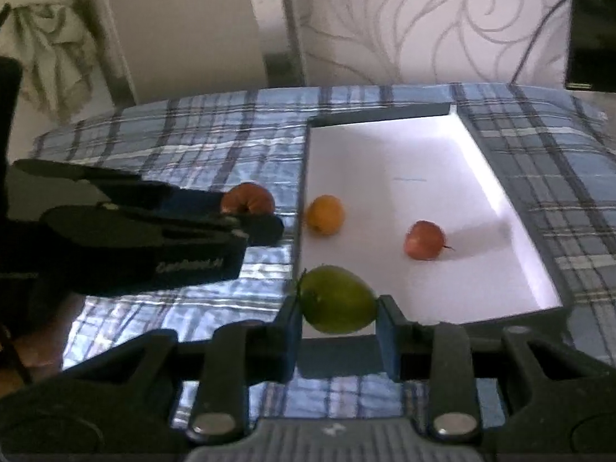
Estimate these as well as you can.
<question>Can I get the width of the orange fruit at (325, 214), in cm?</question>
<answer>Just about 3.3 centimetres.</answer>
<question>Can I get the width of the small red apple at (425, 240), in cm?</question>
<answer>Just about 3.3 centimetres.</answer>
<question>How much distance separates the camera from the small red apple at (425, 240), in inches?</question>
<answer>The small red apple at (425, 240) sits about 11.8 inches away.</answer>
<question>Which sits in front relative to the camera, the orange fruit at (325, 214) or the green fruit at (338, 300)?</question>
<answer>Pretty sure it's the green fruit.</answer>
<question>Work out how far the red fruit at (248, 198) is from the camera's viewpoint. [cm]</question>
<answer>Approximately 24.0 centimetres.</answer>
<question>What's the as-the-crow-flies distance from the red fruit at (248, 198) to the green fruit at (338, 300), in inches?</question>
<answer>~4.7 inches</answer>
